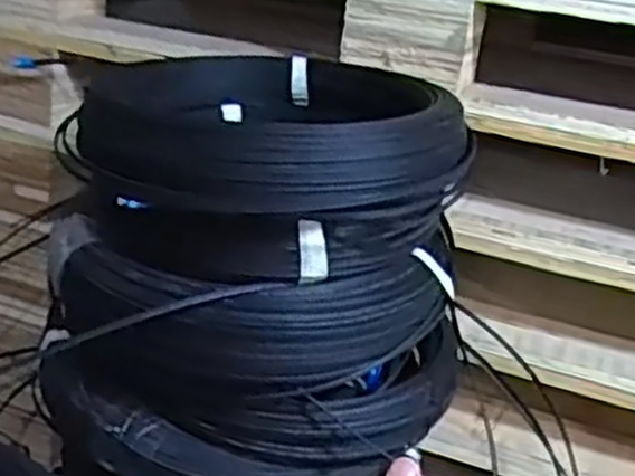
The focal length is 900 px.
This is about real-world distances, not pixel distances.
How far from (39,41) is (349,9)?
1.323ft

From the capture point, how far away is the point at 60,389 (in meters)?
0.69

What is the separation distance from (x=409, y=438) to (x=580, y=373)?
29.0 cm

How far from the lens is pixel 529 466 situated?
954mm

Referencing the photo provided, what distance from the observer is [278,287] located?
25.27 inches

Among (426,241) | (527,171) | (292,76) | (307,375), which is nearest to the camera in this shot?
(307,375)

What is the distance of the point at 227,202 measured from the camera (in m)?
0.62

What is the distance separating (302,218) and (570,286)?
49.9cm

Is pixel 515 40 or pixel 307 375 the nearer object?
pixel 307 375

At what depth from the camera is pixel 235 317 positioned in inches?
24.78

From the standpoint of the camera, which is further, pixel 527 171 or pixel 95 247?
pixel 527 171

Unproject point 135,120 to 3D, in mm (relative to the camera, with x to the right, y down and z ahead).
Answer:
(-136, -89, 668)

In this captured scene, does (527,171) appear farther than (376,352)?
Yes

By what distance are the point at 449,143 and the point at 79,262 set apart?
0.30m

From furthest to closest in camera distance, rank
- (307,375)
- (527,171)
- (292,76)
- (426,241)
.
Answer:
(527,171)
(292,76)
(426,241)
(307,375)

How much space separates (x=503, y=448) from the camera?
38.07 inches

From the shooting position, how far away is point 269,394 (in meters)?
0.65

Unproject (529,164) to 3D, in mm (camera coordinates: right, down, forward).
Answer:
(281, -97, 1200)

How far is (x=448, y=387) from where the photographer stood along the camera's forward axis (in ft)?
2.42

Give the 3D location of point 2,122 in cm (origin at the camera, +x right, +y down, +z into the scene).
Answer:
(-39.2, -14.4, 110.3)

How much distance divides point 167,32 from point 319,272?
1.602 feet

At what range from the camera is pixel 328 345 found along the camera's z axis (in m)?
0.66

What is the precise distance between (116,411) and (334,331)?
18.0 centimetres
